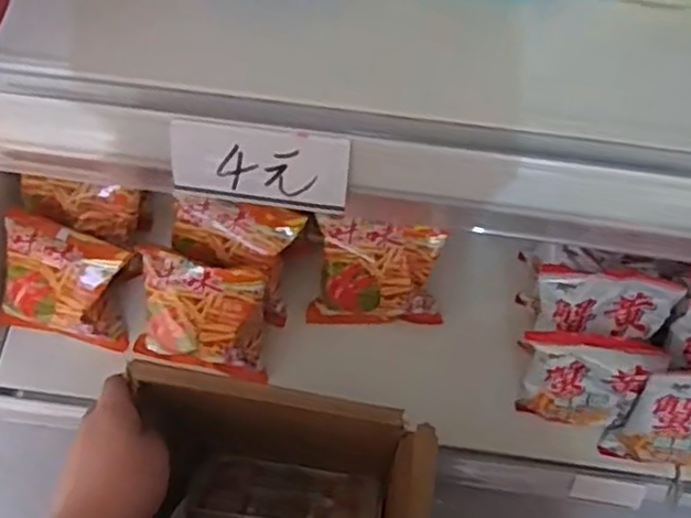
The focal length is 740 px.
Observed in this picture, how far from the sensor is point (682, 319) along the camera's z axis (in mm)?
705

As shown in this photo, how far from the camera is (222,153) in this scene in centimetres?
31.7

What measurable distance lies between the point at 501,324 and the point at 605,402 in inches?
6.67

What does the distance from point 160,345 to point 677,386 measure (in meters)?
0.499

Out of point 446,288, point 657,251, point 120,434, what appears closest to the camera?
point 657,251

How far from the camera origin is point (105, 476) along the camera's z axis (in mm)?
483

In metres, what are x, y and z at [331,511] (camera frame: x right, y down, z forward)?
(-0.014, 0.241, 0.704)

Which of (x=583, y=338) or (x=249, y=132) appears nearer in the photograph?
(x=249, y=132)

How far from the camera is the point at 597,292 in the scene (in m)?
0.694

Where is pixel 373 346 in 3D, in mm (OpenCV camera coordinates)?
(34, 109, 919)

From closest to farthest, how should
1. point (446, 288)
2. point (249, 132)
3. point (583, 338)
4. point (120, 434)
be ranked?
point (249, 132) → point (120, 434) → point (583, 338) → point (446, 288)

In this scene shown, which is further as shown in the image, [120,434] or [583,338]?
[583,338]

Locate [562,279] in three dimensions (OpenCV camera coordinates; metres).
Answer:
(0.208, 0.019, 0.708)

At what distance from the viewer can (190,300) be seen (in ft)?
2.354

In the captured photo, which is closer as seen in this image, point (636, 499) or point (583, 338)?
point (583, 338)

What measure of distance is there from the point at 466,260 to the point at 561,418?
20.8 cm

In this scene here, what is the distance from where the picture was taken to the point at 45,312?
0.758 metres

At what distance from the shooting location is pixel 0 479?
88.2cm

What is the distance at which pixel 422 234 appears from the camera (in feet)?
2.424

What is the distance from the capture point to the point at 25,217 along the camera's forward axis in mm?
726

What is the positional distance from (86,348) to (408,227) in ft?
1.237

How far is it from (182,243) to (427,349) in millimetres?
338

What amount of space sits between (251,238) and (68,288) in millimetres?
190
